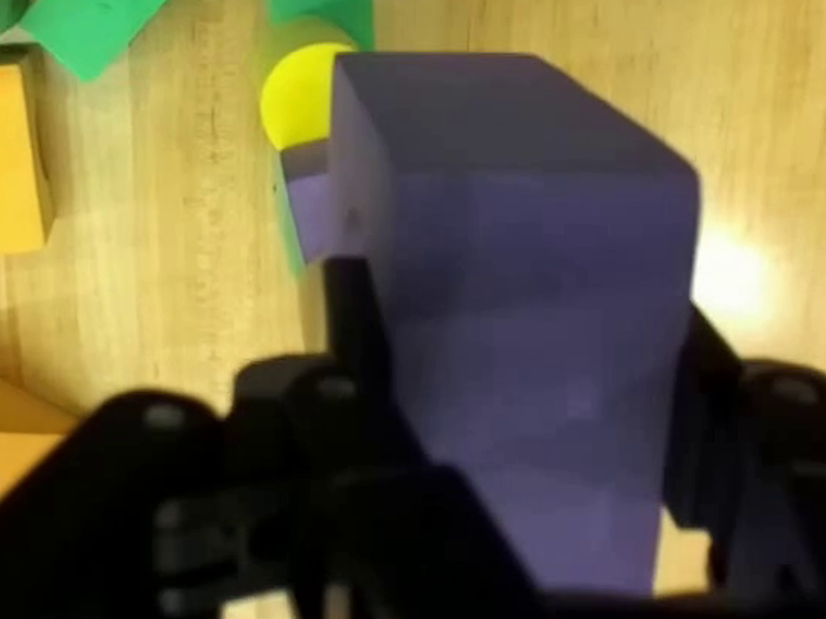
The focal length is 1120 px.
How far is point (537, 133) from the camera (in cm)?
14.8
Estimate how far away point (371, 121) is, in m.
0.155
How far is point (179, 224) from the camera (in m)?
0.494
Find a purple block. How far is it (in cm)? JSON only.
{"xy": [512, 197], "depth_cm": 13.2}
